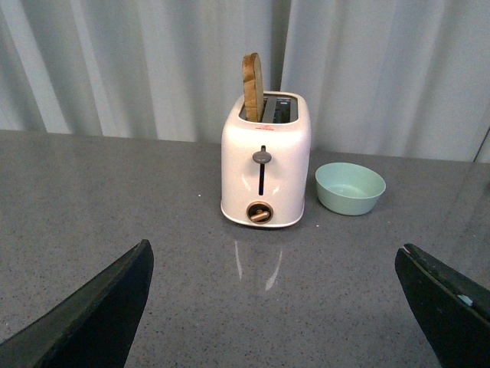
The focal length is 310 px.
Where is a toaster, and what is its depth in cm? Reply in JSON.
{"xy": [264, 153], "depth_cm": 38.9}
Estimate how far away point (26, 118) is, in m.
0.801
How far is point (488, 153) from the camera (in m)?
0.701
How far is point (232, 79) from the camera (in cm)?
65.3
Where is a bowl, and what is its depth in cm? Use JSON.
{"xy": [349, 188], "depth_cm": 58.9}
